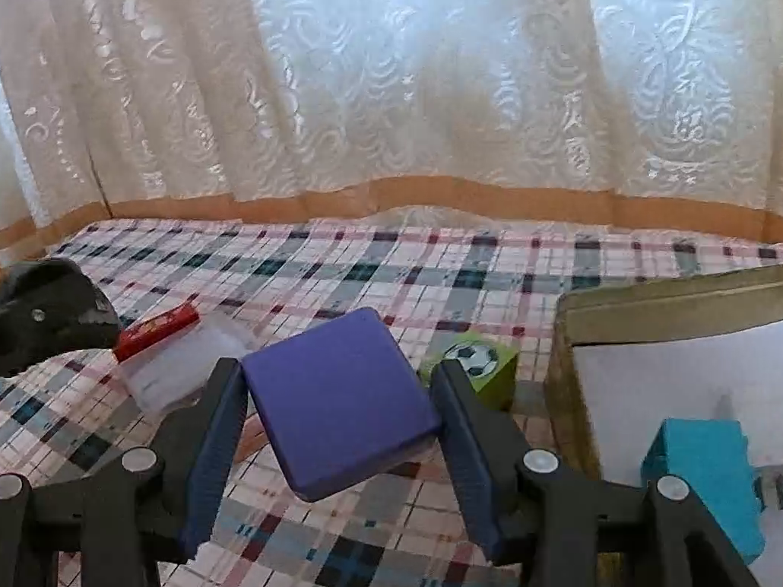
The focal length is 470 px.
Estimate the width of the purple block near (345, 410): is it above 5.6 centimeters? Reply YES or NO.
NO
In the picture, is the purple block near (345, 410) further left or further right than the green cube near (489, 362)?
left
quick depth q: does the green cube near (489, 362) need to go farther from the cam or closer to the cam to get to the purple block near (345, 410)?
closer
